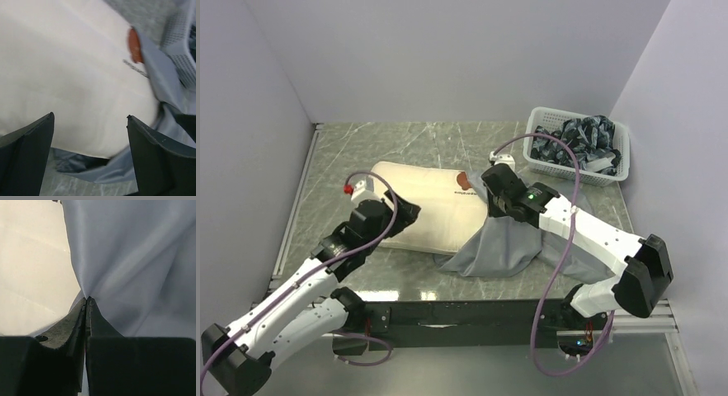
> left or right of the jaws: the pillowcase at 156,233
right
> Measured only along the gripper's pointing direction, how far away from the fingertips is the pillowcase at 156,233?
7.4 cm
